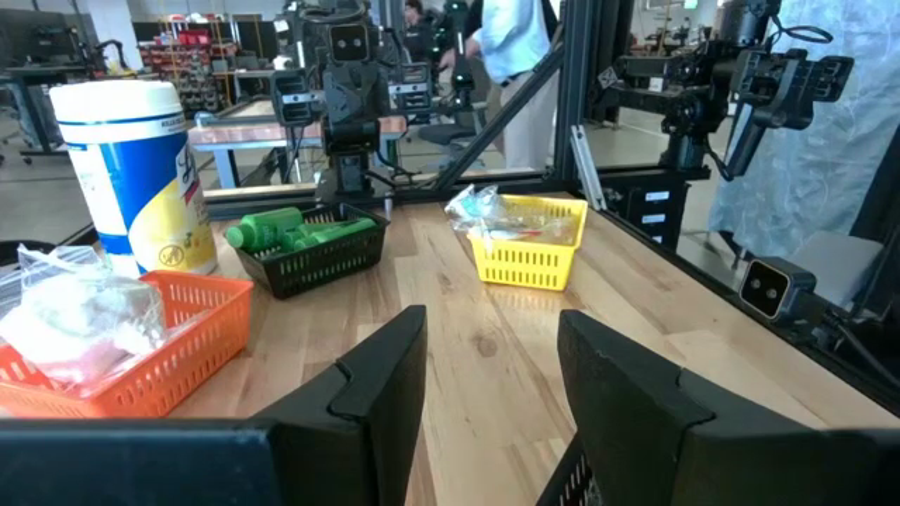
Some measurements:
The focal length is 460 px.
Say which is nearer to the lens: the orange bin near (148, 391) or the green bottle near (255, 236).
the orange bin
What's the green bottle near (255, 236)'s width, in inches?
approx. 1.5 in
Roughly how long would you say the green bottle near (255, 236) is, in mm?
approx. 84 mm
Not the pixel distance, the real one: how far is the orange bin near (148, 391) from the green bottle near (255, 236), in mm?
approx. 199 mm
